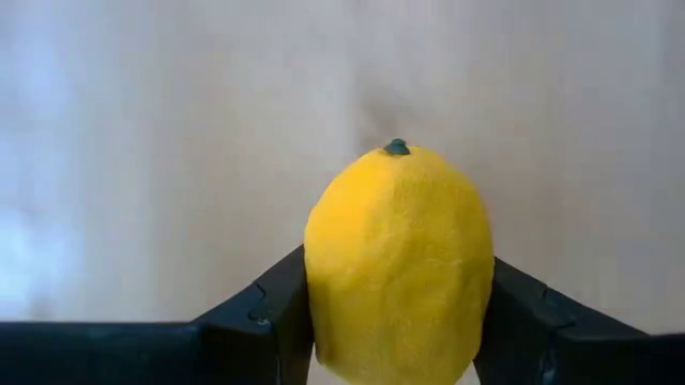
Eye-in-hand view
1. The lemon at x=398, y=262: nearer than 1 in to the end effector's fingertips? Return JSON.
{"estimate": false}
